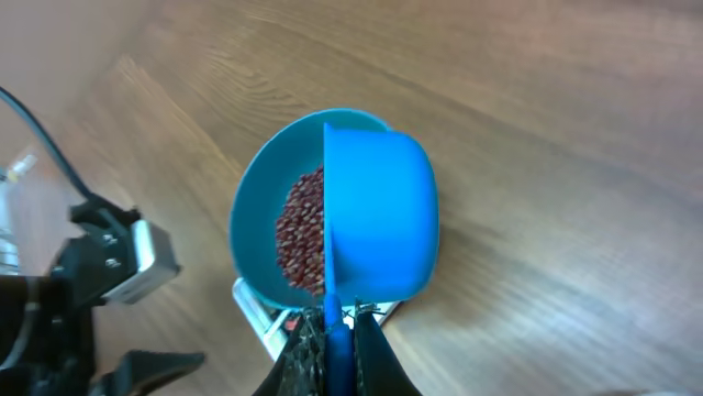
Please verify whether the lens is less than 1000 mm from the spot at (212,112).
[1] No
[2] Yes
2
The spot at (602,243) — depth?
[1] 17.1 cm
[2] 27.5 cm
2
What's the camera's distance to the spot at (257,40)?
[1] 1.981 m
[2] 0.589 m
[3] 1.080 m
2
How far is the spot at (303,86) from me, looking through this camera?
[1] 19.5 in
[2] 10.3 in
1
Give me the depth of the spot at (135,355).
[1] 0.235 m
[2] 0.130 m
1
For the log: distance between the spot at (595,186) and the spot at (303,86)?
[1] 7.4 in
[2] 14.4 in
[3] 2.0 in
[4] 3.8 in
2
